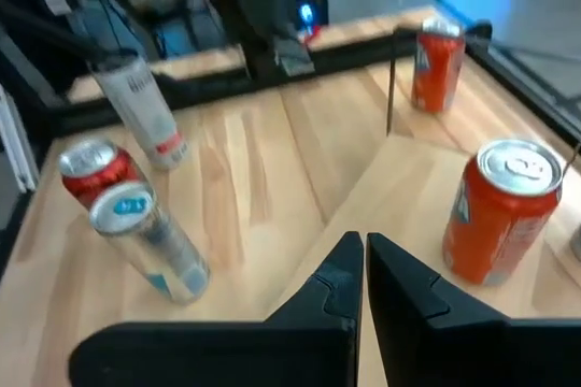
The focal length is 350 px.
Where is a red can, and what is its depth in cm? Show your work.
Location: (440, 48)
Edges: (415, 63), (459, 67)
Size in the image = √((459 − 415)² + (67 − 63)²) = 44 px
Actual size ≈ 6.0 cm
Distance = focal length × actual size / size in the image = 350 × 6.0 / 44 = 47.7 cm
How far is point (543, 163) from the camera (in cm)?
23.7
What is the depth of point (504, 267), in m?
0.283
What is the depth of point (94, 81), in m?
0.680
